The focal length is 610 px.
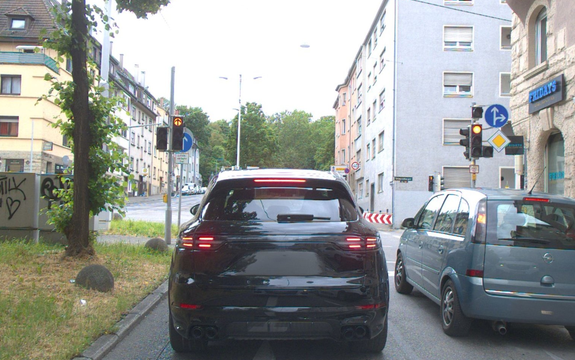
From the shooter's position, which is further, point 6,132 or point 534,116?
point 6,132

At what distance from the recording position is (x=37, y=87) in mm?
46360

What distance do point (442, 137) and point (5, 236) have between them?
28.5 meters

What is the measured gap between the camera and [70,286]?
25.3 ft

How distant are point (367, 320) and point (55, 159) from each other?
4783 centimetres

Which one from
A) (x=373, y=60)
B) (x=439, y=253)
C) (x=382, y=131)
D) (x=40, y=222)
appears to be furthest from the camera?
(x=373, y=60)

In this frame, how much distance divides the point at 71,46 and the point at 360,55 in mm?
45386

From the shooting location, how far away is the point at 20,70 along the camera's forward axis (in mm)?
46464

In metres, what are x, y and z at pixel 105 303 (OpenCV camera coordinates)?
(-2.14, 1.38, 7.17)

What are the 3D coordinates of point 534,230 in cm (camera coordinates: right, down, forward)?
(260, 51, 641)

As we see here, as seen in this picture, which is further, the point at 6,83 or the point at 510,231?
the point at 6,83

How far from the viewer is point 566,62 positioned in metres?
14.8

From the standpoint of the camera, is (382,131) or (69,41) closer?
(69,41)

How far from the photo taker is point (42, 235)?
12289mm

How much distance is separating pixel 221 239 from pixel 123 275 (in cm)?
470

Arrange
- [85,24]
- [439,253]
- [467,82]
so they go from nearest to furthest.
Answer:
[439,253], [85,24], [467,82]

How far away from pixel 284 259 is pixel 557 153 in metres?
13.6

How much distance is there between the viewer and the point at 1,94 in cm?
4644

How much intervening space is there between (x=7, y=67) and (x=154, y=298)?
44.4 m

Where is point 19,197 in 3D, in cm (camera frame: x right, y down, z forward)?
(-539, 33, 1227)

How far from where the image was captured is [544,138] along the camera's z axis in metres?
16.2

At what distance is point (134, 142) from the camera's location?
246 feet

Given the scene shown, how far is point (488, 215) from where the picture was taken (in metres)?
6.45
